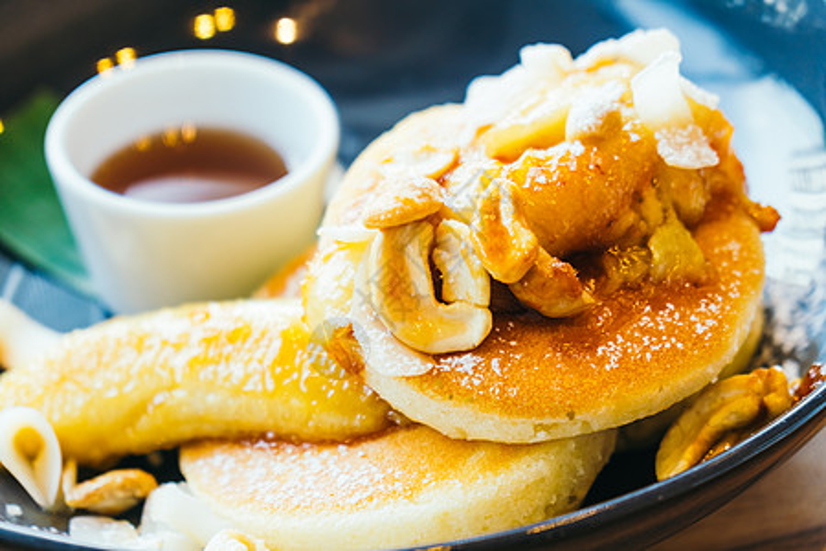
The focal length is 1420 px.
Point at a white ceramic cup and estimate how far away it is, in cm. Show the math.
Location: (189, 230)
Edges: (76, 237), (333, 105)
Span in pixels = √((333 − 76)² + (237 − 105)²) = 289 px
Real span ≈ 8.0 cm
Distance from the camera = focal length × real span ÷ span in pixels = 1420 × 8.0 ÷ 289 = 39.3 cm
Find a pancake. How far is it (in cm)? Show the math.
Location: (590, 309)
Edges: (307, 313), (770, 213)
Span in pixels = √((770 − 307)² + (313 − 213)²) = 474 px
Real span ≈ 9.4 cm
Distance from the camera = focal length × real span ÷ span in pixels = 1420 × 9.4 ÷ 474 = 28.2 cm
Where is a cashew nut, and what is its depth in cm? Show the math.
Location: (722, 417)
Edges: (656, 463), (784, 375)
Span in pixels = √((784 − 656)² + (463 − 375)²) = 155 px
Real span ≈ 3.1 cm
Distance from the camera = focal length × real span ÷ span in pixels = 1420 × 3.1 ÷ 155 = 28.4 cm
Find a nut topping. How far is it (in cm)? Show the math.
Location: (419, 294)
Edges: (377, 236), (461, 349)
Span in pixels = √((461 − 377)² + (349 − 236)²) = 141 px
Real span ≈ 2.7 cm
Distance from the camera = focal length × real span ÷ span in pixels = 1420 × 2.7 ÷ 141 = 27.2 cm
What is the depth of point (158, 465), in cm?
32.0
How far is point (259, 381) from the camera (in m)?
0.301
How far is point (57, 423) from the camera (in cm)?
30.8
